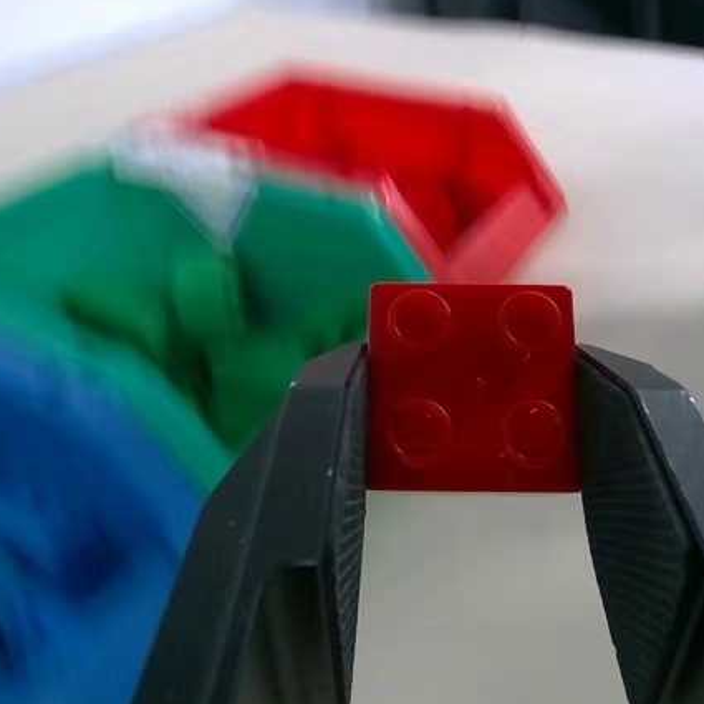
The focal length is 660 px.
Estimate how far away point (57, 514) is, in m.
0.182
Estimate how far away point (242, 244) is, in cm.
27.7
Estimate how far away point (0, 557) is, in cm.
18.6
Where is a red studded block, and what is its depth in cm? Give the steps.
Location: (474, 390)
Edge pixels: (474, 284), (474, 491)
Size in pixels = 491 - 284 = 207 px
Physical size ≈ 3.1 cm
Depth = focal length × physical size / size in pixels = 660 × 3.1 / 207 = 9.9 cm
